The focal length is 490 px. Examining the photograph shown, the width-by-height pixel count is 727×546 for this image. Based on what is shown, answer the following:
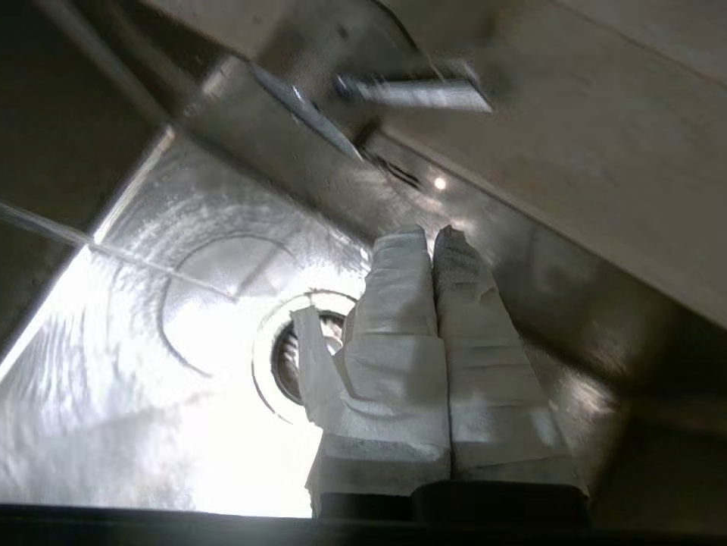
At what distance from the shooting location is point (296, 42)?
0.504ft

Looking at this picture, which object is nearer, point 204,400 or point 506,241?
point 506,241

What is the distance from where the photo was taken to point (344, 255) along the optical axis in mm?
429

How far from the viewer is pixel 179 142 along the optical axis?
450 mm

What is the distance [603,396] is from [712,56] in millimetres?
268

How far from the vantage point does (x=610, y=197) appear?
0.20 metres

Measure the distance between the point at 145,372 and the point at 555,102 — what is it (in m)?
0.39

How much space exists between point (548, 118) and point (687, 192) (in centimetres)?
6.5

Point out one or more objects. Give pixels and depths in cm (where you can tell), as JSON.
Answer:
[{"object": "drain strainer", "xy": [284, 357], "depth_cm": 42.3}, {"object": "faucet lever", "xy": [416, 90]}]

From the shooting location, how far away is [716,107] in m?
0.20

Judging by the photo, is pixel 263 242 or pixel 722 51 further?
pixel 263 242

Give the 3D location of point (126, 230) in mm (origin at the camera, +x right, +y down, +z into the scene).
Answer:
(-213, -38, 445)

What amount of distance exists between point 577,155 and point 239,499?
37.2 centimetres

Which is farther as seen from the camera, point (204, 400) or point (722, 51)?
point (204, 400)

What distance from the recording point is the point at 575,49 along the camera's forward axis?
0.21 metres

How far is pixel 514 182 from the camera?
0.20 metres

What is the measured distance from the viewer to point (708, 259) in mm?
192

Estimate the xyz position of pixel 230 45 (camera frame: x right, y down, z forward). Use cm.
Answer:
(-6.3, -10.7, 23.2)
